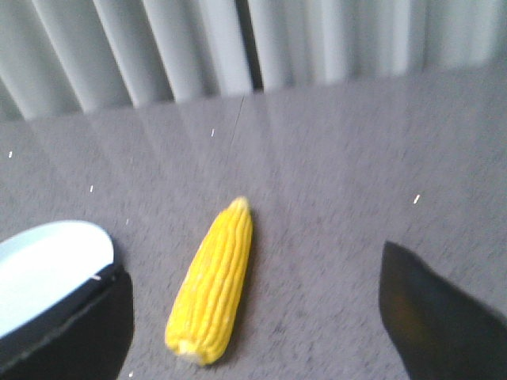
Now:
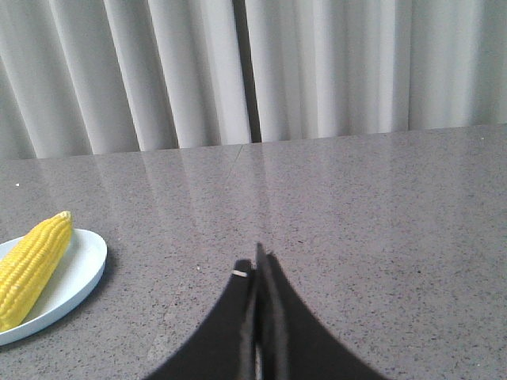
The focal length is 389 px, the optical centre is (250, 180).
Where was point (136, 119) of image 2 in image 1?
[126, 72]
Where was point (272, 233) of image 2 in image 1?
[288, 209]
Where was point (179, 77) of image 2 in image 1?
[168, 21]
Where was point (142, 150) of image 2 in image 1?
[136, 105]
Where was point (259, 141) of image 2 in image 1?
[261, 88]
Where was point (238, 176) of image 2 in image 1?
[243, 136]
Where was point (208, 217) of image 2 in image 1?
[218, 190]
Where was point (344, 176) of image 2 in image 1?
[359, 134]
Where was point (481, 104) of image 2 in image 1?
[505, 36]
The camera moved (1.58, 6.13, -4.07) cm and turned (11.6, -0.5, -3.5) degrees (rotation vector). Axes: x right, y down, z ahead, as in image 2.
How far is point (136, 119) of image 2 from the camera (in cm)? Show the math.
In image 1: (126, 72)
Lens distortion: small
Corrected for the turn = (126, 72) rotated by (-11.6, 0.5, 3.5) degrees = (138, 147)
Shift in y = 147 - 119 = 28 px
Pixels from centre = 147 - 180 = -33 px
Depth = (focal length * move down - pixels from centre * move ahead) / shift = (389 * 6.13 - (-33) * (-4.07)) / 28 = (2384.57 - 134.31) / 28 = 2250.26 / 28 = 80.4 cm
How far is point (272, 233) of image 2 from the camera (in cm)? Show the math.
In image 1: (288, 209)
Lens distortion: small
Corrected for the turn = (288, 209) rotated by (-11.6, 0.5, 3.5) degrees = (289, 293)
Shift in y = 293 - 233 = 60 px
Pixels from centre = 293 - 180 = 113 px
Depth = (focal length * move down - pixels from centre * move ahead) / shift = (389 * 6.13 - 113 * (-4.07)) / 60 = (2384.57 - (-459.91)) / 60 = 2844.48 / 60 = 47.4 cm
